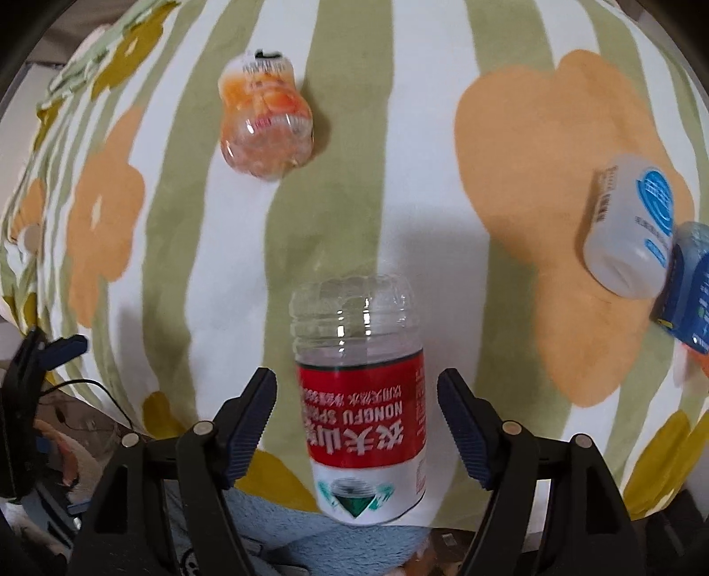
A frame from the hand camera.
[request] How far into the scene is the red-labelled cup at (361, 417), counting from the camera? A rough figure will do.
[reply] 9 cm.
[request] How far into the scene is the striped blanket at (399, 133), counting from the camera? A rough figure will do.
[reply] 13 cm.
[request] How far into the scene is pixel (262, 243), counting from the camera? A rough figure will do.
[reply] 15 cm.
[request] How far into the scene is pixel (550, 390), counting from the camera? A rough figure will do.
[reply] 12 cm.
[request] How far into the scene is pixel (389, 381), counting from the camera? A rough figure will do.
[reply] 9 cm.
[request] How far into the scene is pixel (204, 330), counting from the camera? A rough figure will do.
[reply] 16 cm.
